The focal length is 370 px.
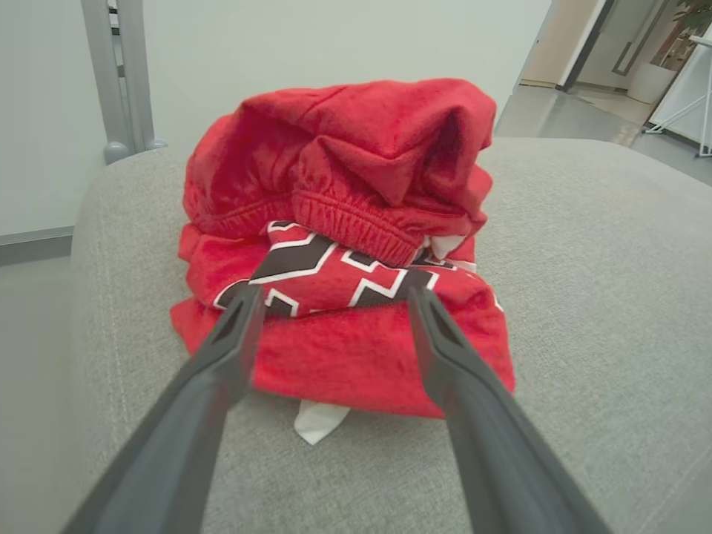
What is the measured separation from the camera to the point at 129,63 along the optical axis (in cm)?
52.3

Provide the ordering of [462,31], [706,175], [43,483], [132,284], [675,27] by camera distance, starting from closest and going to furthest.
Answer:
[132,284] → [43,483] → [462,31] → [706,175] → [675,27]

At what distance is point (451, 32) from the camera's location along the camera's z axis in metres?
0.794

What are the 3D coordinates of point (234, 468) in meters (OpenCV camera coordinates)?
(-0.053, 0.088, 0.153)

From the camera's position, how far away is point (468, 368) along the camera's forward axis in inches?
3.19

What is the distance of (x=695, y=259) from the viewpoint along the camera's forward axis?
0.421 m

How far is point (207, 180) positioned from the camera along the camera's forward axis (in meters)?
0.175

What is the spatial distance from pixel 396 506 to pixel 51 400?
513 millimetres

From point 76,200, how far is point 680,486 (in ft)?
2.704

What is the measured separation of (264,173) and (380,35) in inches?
26.90

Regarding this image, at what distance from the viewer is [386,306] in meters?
0.147

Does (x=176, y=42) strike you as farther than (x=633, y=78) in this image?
No

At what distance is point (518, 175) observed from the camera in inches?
18.70

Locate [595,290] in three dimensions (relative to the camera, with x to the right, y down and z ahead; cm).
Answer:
(20.0, 2.0, 31.9)

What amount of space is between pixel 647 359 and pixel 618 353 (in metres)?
0.025

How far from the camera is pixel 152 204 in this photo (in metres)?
0.274

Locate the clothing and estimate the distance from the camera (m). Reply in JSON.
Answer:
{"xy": [337, 245], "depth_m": 0.156}

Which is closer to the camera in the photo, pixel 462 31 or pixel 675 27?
pixel 462 31
